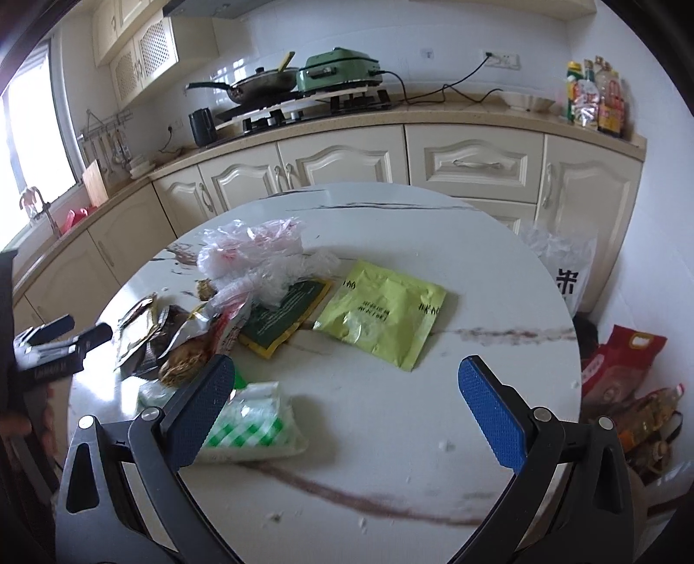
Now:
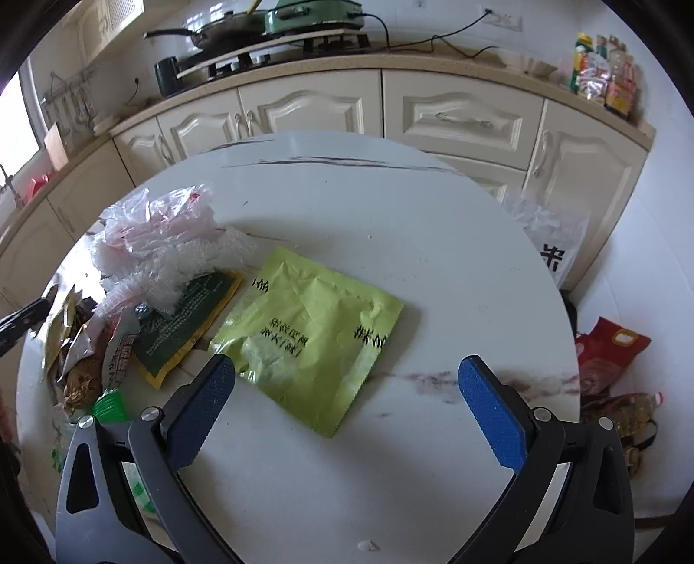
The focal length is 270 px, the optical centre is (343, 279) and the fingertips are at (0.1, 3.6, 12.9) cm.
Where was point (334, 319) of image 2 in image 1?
[404, 299]
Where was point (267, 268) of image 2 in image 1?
[353, 273]
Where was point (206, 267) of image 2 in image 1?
[306, 273]
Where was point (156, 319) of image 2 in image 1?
[262, 311]
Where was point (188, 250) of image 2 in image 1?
[292, 261]
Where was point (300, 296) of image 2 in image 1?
[379, 289]
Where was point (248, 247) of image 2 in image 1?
[333, 262]
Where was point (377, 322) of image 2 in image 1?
[432, 300]
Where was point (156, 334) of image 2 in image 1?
[263, 321]
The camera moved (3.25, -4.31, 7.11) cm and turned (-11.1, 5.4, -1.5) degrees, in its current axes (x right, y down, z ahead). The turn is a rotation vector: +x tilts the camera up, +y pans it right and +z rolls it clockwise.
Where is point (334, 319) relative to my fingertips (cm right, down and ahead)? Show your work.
Same point in image 1: (404, 299)
Lens distortion: small
With the camera's turn undone = (404, 299) rotated by (11.1, -5.4, 1.5) degrees = (378, 248)
Parallax in y = 248 - 319 = -71 px
Pixels from centre = 248 - 279 = -31 px
Depth = (focal length × move down - pixels from centre × move ahead) / parallax = (270 × (-4.31) - (-31) × 7.11) / (-71) = (-1163.7 - (-220.41)) / (-71) = -943.29 / (-71) = 13.3 cm
Right of the camera = (x - centre x) × depth / focal length = (334 - 343) × 13.3 / 270 = -0.4 cm
Down from the camera = (y - centre y) × depth / focal length = (319 - 279) × 13.3 / 270 = 2.0 cm
Offset = (right, down, depth) - fingertips = (-0.4, 2.0, 13.3) - (0.1, 3.6, 12.9) = (-0.5, -1.6, 0.4) cm
Between the fingers? maybe
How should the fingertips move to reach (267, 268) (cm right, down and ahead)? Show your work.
Same point in image 1: (353, 273)
Lens distortion: small
With the camera's turn undone = (353, 273) rotated by (11.1, -5.4, 1.5) degrees = (328, 220)
Parallax in x = 328 - 267 = 61 px
Pixels from centre = 328 - 343 = -15 px
Depth = (focal length × move right - pixels from centre × move ahead) / parallax = (270 × 3.25 - (-15) × 7.11) / 61 = (877.5 - (-106.65)) / 61 = 984.15 / 61 = 16.1 cm
Right of the camera ≈ -4.7 cm
Down from the camera ≈ -0.6 cm
Offset = (right, down, depth) - fingertips = (-4.7, -0.6, 16.1) - (0.1, 3.6, 12.9) = (-4.8, -4.2, 3.2) cm
Between the fingers? no
